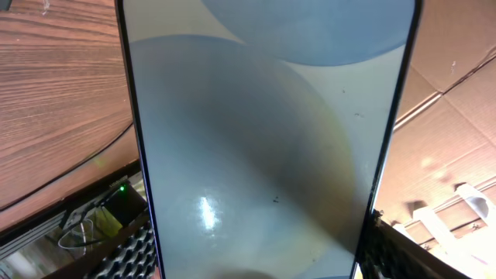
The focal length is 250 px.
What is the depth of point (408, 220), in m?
0.878
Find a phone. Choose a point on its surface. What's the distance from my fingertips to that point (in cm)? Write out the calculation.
Where the fingertips would meet: at (246, 229), depth ≈ 9.5 cm
Phone: at (263, 155), depth ≈ 7.7 cm
Forward = object depth - fingertip depth = 7.7 - 9.5 = -1.8 cm
Right of the fingertips ≈ 0.6 cm
Down from the fingertips ≈ -2.9 cm
Straight-line distance = √(forward² + right² + down²) = √((-1.8)² + 0.6² + (-2.9)²) = 3.5 cm
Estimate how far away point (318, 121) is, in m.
0.072
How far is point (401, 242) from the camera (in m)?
0.073
